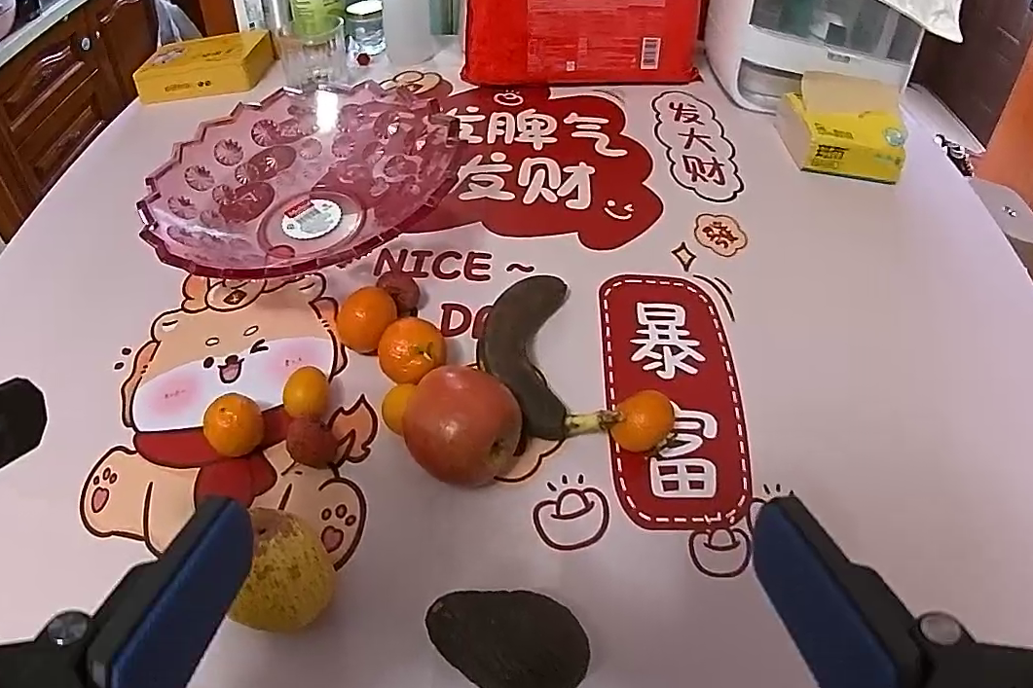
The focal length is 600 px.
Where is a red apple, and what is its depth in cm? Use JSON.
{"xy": [461, 418], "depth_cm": 30.9}
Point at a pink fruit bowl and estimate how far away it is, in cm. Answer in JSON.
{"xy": [293, 185], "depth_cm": 53.1}
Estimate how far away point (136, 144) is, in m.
0.605
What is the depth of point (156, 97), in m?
0.668
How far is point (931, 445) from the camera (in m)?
0.359
